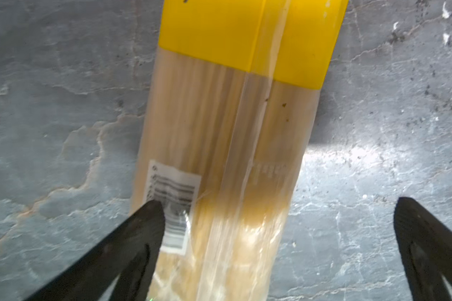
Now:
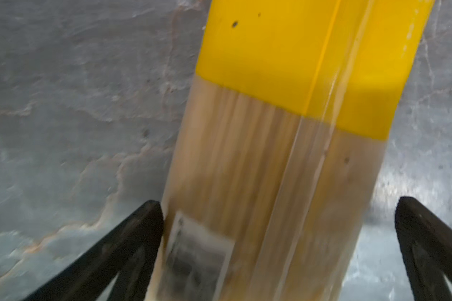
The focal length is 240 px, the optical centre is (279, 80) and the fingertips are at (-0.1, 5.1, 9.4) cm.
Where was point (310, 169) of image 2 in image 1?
[255, 114]
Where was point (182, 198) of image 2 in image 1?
[154, 149]
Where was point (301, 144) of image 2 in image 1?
[247, 95]
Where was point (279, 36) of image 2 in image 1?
[223, 9]
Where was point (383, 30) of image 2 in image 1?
[306, 2]
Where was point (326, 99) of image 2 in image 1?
[265, 58]
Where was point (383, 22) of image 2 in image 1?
out of view
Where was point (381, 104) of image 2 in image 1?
[308, 59]
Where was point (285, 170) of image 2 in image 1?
[236, 116]
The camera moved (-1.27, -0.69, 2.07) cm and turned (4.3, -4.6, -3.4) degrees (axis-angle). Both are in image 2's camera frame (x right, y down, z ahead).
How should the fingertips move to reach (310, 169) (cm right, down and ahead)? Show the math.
In image 1: (255, 114)
Lens distortion: small
Corrected for the turn = (255, 114) rotated by (-4.3, 4.6, 3.4) degrees = (272, 131)
Parallax in x = 272 - 310 = -38 px
Pixels from centre = 272 - 279 = -7 px
Depth = (focal length · move right - pixels from centre · move ahead) / parallax = (240 · (-1.27) - (-7) · 2.07) / (-38) = (-304.8 - (-14.49)) / (-38) = -290.31 / (-38) = 7.6 cm
Right of the camera = (x - centre x) · depth / focal length = (310 - 279) · 7.6 / 240 = 1.0 cm
Down from the camera = (y - centre y) · depth / focal length = (169 - 80) · 7.6 / 240 = 2.8 cm
Offset = (right, down, depth) - fingertips = (1.0, 2.8, 7.6) - (-0.1, 5.1, 9.4) = (1.1, -2.3, -1.8) cm
Would closing now pinch that exact spot? no
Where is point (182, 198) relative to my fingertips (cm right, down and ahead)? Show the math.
In image 1: (154, 149)
Lens distortion: small
Corrected for the turn = (154, 149) rotated by (-4.3, 4.6, 3.4) degrees = (171, 159)
Parallax in y = 159 - 198 = -39 px
Pixels from centre = 159 - 80 = 79 px
Depth = (focal length · move down - pixels from centre · move ahead) / parallax = (240 · (-0.69) - 79 · 2.07) / (-39) = (-165.6 - 163.53) / (-39) = -329.13 / (-39) = 8.4 cm
Right of the camera ≈ -3.4 cm
Down from the camera ≈ 3.9 cm
Offset = (right, down, depth) - fingertips = (-3.4, 3.9, 8.4) - (-0.1, 5.1, 9.4) = (-3.3, -1.2, -1.0) cm
Would closing now pinch that exact spot? maybe
